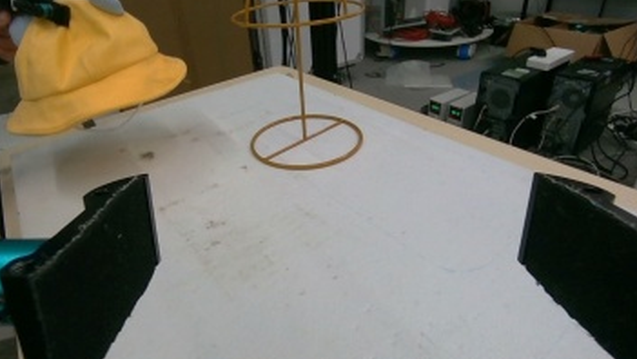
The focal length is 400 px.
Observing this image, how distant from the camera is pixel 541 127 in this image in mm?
1670

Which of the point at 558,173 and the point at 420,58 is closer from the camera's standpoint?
the point at 558,173

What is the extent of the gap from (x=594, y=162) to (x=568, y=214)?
1.842 meters

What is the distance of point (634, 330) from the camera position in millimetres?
67

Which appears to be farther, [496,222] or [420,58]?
[420,58]

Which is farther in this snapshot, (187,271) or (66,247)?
(187,271)

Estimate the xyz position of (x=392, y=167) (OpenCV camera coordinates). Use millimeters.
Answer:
(90, -15, 490)

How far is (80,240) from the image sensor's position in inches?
2.50

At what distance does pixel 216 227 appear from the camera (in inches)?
16.15

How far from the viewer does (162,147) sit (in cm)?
57.4

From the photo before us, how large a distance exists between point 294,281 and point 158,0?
1.988m

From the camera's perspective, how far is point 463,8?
3419 mm

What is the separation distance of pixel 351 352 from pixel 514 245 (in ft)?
0.607

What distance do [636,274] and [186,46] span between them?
88.67 inches

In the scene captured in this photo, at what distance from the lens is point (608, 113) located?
5.505 feet

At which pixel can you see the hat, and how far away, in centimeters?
(88, 60), 42.1 centimeters

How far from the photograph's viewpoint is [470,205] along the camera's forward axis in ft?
1.373

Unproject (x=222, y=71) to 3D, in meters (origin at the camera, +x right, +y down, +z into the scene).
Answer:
(-0.556, -0.624, 2.232)
